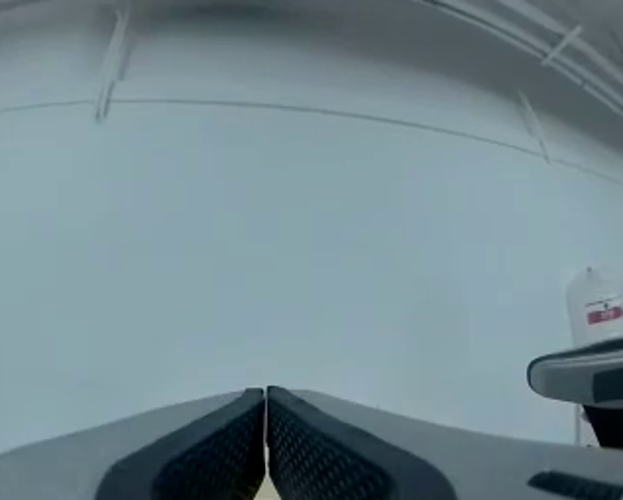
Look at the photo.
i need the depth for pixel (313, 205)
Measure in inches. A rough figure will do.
45 inches
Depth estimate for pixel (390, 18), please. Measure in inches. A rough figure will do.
73 inches
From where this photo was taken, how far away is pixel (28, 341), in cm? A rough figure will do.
70 centimetres
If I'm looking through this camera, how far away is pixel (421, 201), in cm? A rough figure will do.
132 centimetres
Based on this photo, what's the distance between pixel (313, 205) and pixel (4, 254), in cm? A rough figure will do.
121 centimetres
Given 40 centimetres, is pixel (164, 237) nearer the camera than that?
nope
